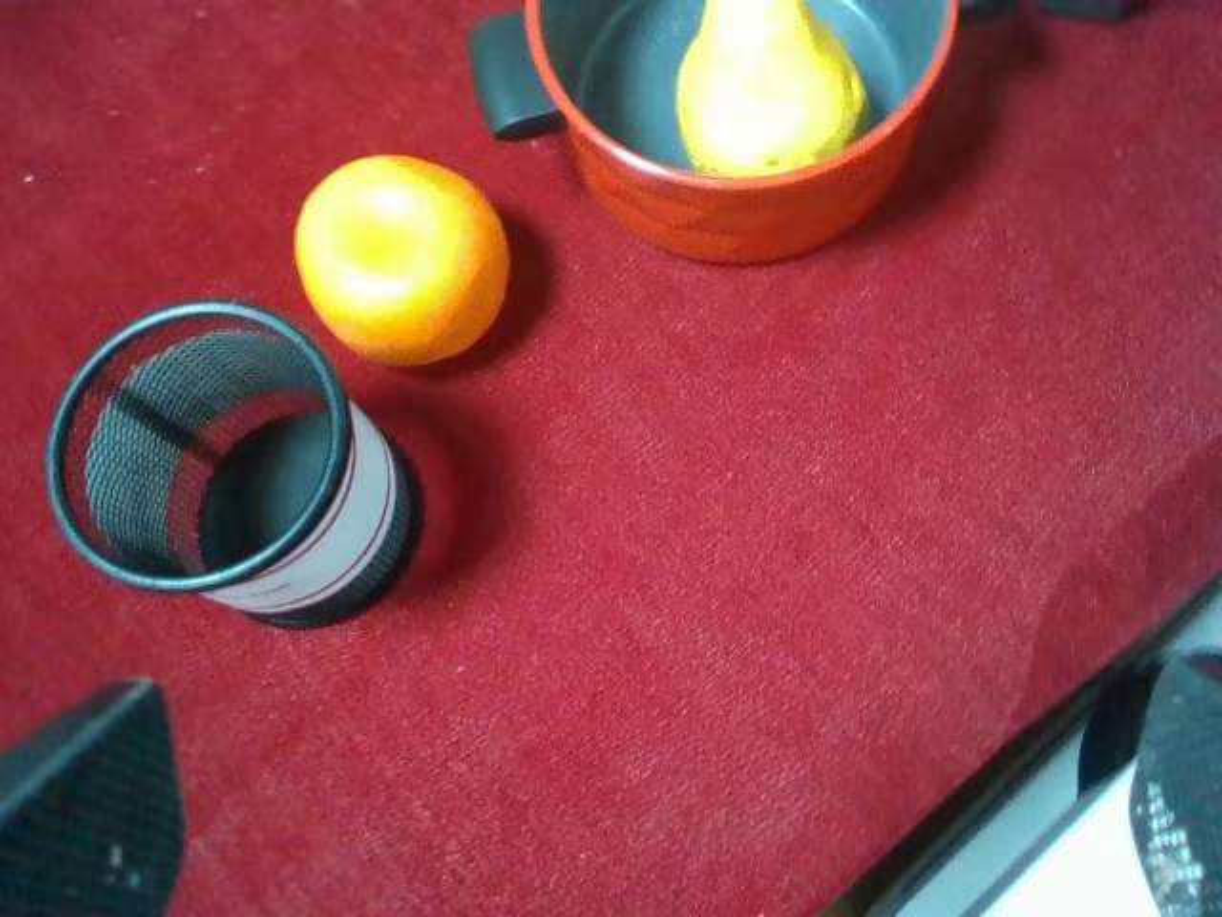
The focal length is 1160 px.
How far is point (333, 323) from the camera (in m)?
0.412
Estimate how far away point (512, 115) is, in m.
0.403
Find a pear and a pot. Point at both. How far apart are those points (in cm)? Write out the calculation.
Pear: at (764, 85), depth ≈ 39.0 cm
Pot: at (736, 199), depth ≈ 38.6 cm
Offset in the image plane ≈ 4.0 cm
Depth offset = 39.0 − 38.6 = 0.4 cm
Total distance = √(offset in the image plane² + depth offset²) = √(4.0² + 0.4²) = 4.0 cm
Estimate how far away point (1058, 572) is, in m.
0.403
